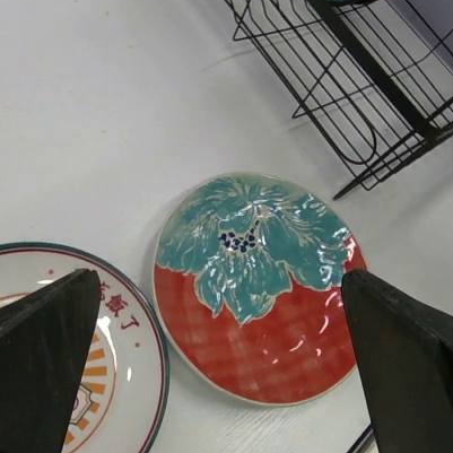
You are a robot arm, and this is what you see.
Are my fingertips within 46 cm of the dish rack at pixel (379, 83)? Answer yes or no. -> Yes.
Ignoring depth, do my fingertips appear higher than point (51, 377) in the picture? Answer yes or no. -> Yes.
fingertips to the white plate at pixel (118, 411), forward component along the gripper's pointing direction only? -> About 0.6 in along the axis.
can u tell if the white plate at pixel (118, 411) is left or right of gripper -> Left.
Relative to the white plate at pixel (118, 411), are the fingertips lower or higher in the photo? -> The fingertips are higher in the photo.
